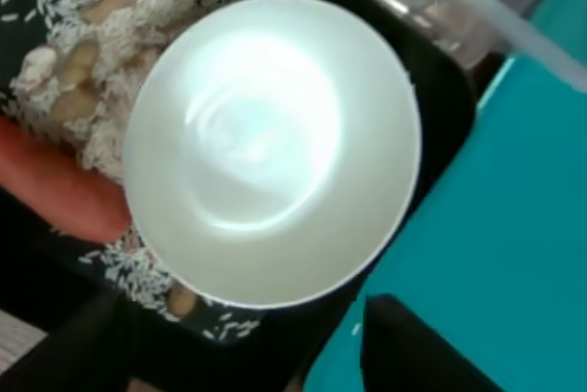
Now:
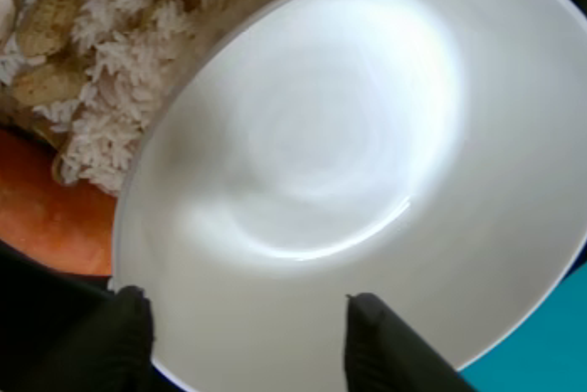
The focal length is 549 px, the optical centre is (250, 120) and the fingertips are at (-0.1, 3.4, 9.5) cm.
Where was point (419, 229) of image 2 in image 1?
[325, 201]
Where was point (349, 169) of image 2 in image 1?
[272, 160]
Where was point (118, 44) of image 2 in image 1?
[120, 75]
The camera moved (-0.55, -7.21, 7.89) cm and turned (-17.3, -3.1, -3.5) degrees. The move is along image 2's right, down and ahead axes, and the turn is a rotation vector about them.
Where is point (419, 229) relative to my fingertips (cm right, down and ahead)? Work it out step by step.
Same point in image 1: (325, 201)
Lens distortion: small
With the camera's turn undone = (325, 201) rotated by (17.3, 3.1, 3.5) degrees = (356, 39)
Disparity in y = 39 - 229 = -190 px
Pixels from centre = 39 - 120 = -81 px
Depth = (focal length * move down - pixels from centre * move ahead) / disparity = (549 * (-7.21) - (-81) * 7.89) / (-190) = (-3958.29 - (-639.09)) / (-190) = -3319.2 / (-190) = 17.5 cm
Right of the camera = (x - centre x) * depth / focal length = (419 - 250) * 17.5 / 549 = 5.4 cm
Down from the camera = (y - centre y) * depth / focal length = (229 - 120) * 17.5 / 549 = 3.5 cm
Offset = (right, down, depth) - fingertips = (5.4, 3.5, 17.5) - (-0.1, 3.4, 9.5) = (5.5, 0.1, 8.0) cm
Between the fingers? no
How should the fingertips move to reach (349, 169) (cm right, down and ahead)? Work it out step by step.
Same point in image 1: (272, 160)
Lens distortion: small
With the camera's turn undone = (272, 160) rotated by (17.3, 3.1, 3.5) degrees = (306, -6)
Disparity in y = -6 - 169 = -175 px
Pixels from centre = -6 - 120 = -126 px
Depth = (focal length * move down - pixels from centre * move ahead) / disparity = (549 * (-7.21) - (-126) * 7.89) / (-175) = (-3958.29 - (-994.14)) / (-175) = -2964.15 / (-175) = 16.9 cm
Right of the camera = (x - centre x) * depth / focal length = (349 - 250) * 16.9 / 549 = 3.0 cm
Down from the camera = (y - centre y) * depth / focal length = (169 - 120) * 16.9 / 549 = 1.5 cm
Offset = (right, down, depth) - fingertips = (3.0, 1.5, 16.9) - (-0.1, 3.4, 9.5) = (3.1, -1.9, 7.4) cm
Between the fingers? no
